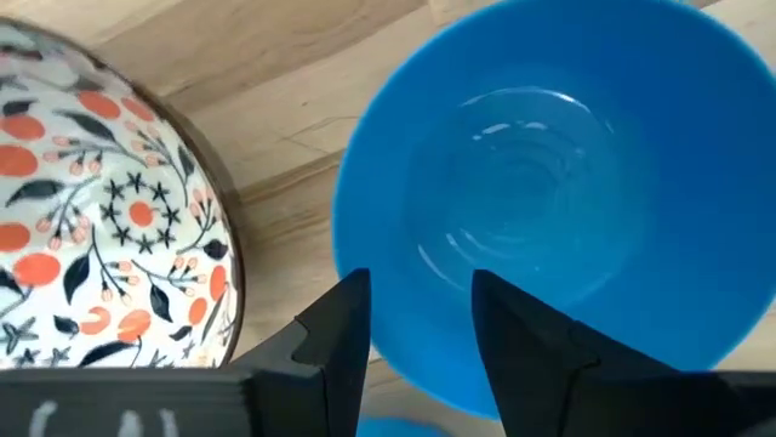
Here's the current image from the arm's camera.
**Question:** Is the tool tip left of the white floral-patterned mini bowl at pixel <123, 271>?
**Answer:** nope

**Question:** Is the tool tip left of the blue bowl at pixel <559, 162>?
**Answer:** yep

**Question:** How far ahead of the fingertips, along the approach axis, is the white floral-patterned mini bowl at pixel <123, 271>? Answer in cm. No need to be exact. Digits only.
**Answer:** 4

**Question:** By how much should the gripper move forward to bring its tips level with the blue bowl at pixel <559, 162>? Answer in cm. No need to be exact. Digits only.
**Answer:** 4

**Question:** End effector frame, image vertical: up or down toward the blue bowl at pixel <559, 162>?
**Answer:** up

